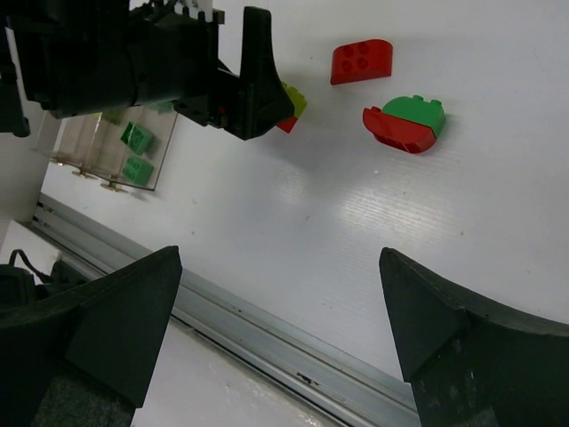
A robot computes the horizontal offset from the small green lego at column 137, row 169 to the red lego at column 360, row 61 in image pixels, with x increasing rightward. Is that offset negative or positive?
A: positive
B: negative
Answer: A
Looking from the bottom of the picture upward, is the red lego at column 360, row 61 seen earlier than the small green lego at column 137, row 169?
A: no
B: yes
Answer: A
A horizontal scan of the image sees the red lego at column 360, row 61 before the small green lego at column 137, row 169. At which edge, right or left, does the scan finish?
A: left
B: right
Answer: A
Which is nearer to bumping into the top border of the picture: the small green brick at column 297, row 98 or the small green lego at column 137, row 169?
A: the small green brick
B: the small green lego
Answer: A
